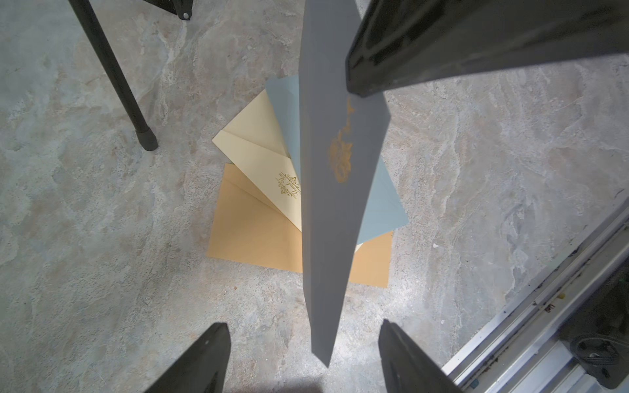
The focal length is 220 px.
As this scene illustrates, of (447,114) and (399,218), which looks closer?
(399,218)

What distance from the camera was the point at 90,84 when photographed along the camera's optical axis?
278 millimetres

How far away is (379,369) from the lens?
24.6 centimetres

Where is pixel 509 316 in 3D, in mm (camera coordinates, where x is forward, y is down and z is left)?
(259, 121, -242)

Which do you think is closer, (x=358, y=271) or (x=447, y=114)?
(x=358, y=271)

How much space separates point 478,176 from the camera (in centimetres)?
28.0

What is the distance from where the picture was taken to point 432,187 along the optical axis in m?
0.276

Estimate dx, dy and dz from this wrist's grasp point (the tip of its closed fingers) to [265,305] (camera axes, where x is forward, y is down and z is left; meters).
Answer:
(0.155, 0.055, 0.046)

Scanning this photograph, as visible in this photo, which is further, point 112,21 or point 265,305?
point 112,21

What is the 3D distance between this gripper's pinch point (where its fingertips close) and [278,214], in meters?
0.177

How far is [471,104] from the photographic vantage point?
293 mm

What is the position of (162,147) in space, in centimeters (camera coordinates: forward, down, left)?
(27.1, -6.8, 17.6)

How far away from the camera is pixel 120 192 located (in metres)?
0.262

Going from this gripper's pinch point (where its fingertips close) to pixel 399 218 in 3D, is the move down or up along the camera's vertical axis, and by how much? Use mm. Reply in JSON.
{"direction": "up", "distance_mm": 37}

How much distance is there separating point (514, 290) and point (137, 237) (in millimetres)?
449

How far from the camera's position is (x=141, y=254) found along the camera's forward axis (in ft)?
0.831

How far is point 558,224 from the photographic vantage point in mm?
276

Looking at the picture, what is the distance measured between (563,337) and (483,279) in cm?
10.1

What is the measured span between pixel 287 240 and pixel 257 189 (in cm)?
6.9

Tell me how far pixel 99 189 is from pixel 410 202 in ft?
1.232

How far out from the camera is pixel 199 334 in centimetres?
24.4

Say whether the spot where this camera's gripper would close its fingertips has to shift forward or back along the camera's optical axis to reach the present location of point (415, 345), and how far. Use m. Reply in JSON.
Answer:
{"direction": "back", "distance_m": 0.020}

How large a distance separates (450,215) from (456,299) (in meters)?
0.094

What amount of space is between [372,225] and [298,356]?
0.162 meters

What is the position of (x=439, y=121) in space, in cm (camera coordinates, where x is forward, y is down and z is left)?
(28.8, -10.6, -17.6)
